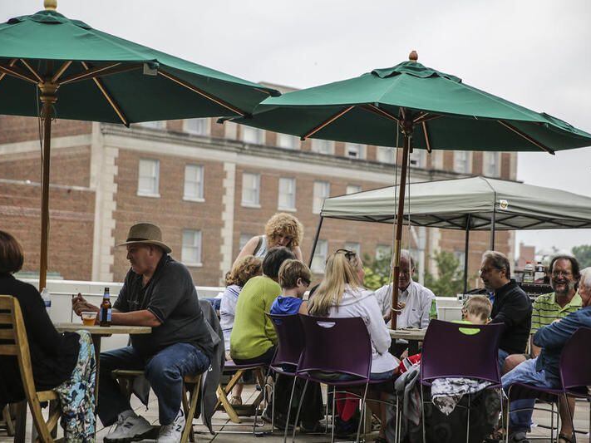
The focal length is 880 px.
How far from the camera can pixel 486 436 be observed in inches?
267

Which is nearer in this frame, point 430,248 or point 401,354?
point 401,354

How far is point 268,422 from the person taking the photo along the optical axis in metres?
8.21

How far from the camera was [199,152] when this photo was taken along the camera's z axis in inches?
1975

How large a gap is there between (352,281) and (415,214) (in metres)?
6.19

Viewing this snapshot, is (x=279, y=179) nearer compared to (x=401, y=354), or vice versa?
(x=401, y=354)

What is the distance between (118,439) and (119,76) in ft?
10.3

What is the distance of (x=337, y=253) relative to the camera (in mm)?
7059

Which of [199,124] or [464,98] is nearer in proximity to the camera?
[464,98]

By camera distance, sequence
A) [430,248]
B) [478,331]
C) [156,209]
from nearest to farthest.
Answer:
[478,331] < [156,209] < [430,248]

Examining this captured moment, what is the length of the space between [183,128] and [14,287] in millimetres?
45106

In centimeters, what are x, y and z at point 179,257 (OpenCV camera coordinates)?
(-662, 203, 5015)

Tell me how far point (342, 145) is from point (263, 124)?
47.9 metres

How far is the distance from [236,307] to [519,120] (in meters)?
3.19

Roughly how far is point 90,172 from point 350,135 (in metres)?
40.3

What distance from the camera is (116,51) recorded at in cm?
565

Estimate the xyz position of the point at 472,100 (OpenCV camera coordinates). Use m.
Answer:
(1.33, -0.90, 6.64)

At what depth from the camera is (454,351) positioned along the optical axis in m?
6.34

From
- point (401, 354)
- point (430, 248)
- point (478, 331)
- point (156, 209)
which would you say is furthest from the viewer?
point (430, 248)

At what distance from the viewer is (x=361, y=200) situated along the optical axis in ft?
41.9

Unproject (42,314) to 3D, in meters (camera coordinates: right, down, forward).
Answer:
(-1.58, 0.58, 5.50)

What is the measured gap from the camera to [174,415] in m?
6.44

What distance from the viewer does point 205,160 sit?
50.4 metres
